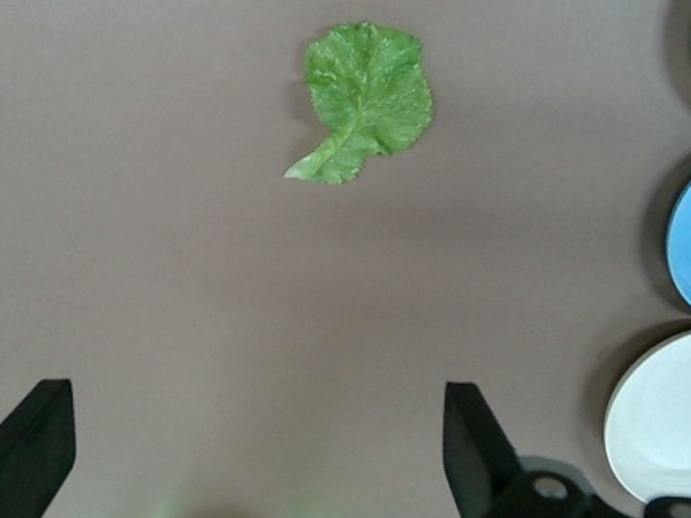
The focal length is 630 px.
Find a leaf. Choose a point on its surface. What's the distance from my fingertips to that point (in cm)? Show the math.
Where the fingertips would meet: at (258, 417), depth ~ 16.4 cm
Leaf: at (366, 80), depth ~ 57.3 cm
Ahead = object depth - fingertip depth = 57.3 - 16.4 = 40.9 cm
Right of the fingertips ~ 7.3 cm
Down from the fingertips ~ -15.4 cm
Total distance = sqrt(ahead**2 + right**2 + down**2) = sqrt(40.9**2 + 7.3**2 + (-15.4)**2) = 44.3 cm
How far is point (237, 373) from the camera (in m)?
0.659
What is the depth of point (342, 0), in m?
0.567
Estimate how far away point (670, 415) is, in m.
0.676
